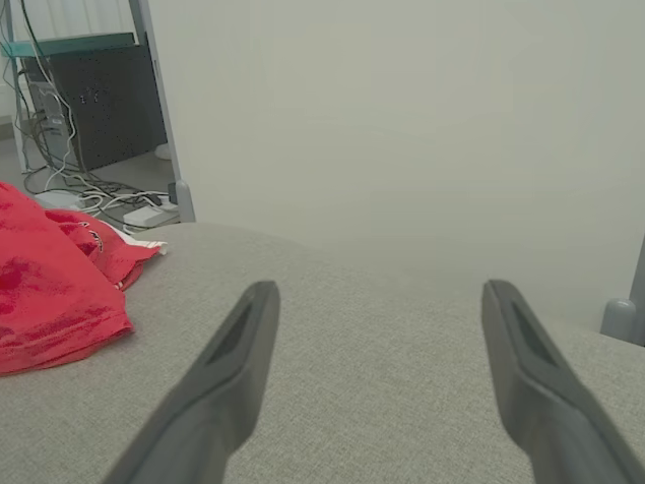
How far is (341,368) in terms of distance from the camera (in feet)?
1.17

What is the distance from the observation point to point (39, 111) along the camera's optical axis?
2.13 meters

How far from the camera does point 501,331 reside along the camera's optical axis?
90 millimetres

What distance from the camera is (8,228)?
1.386ft

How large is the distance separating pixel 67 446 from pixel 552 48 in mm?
641

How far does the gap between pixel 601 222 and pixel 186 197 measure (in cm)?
91.7

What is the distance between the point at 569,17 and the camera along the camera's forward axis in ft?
1.90

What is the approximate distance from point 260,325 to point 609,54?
0.63 metres

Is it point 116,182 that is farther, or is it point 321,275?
point 116,182

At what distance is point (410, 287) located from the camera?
0.49 meters

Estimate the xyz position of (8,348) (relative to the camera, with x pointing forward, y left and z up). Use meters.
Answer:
(0.378, 0.226, -0.077)

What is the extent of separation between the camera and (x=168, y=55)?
1.09m

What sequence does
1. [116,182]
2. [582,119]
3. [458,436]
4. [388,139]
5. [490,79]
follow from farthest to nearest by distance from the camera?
[116,182] → [388,139] → [490,79] → [582,119] → [458,436]

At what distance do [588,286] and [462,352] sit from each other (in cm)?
41.4

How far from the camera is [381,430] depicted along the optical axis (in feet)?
0.98

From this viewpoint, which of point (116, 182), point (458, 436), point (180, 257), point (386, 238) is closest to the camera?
point (458, 436)

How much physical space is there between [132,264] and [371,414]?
1.007ft

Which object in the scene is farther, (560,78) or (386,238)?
(386,238)

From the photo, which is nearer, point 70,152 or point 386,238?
point 386,238

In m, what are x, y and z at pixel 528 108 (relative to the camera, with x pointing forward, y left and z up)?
(0.647, -0.274, 0.179)

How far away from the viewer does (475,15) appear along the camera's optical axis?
65.1cm

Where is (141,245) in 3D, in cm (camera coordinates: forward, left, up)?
(54.9, 19.1, -0.4)

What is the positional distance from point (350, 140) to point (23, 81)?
1.79m
